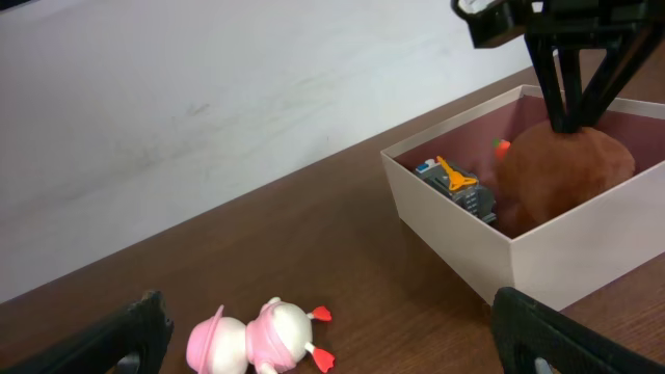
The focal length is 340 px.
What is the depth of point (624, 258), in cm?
25.5
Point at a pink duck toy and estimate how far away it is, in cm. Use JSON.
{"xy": [268, 344], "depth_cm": 26.9}
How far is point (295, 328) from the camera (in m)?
0.275
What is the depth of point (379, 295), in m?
0.322
